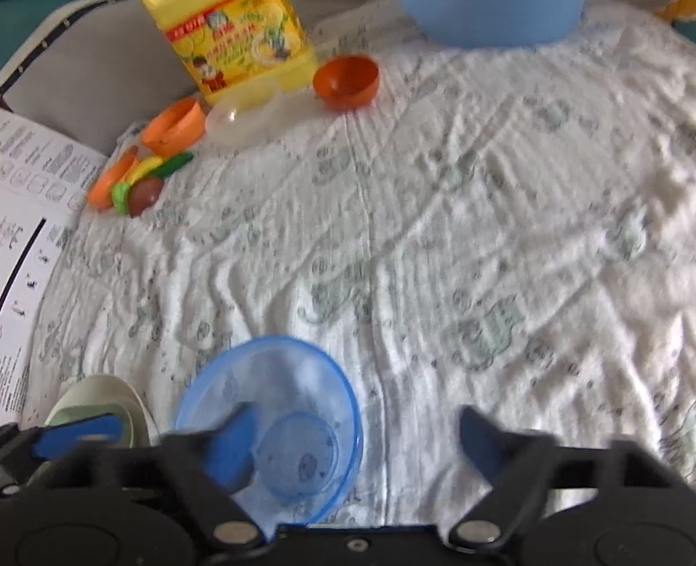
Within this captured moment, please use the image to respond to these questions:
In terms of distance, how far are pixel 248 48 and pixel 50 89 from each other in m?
0.49

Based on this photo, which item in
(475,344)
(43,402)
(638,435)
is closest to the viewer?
(638,435)

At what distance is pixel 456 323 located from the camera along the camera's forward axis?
224 mm

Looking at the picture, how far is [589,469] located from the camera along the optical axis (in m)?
0.07

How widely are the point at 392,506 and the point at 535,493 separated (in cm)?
13.8

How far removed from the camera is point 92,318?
371mm

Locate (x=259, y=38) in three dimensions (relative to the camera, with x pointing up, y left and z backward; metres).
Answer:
(0.279, 0.101, -0.404)

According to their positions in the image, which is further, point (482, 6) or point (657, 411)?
point (482, 6)

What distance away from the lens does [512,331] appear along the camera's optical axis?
0.21 m

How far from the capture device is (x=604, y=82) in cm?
28.9

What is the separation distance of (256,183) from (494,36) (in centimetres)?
28.2

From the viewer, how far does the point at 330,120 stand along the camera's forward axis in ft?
1.27

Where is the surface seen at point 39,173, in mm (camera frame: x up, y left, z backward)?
(207, 555, -573)

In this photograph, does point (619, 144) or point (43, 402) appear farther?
point (43, 402)

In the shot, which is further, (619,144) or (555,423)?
(619,144)

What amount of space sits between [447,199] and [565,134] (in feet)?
0.37

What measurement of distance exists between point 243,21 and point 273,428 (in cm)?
41.6

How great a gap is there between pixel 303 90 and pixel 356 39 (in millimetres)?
109

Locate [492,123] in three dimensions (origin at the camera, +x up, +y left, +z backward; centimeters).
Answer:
(13.2, -11.7, -30.7)

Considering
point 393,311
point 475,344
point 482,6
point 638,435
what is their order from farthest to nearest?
point 482,6 > point 393,311 > point 475,344 > point 638,435

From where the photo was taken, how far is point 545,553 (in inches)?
1.75

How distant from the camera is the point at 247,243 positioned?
1.077 ft

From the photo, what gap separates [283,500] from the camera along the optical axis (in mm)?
201
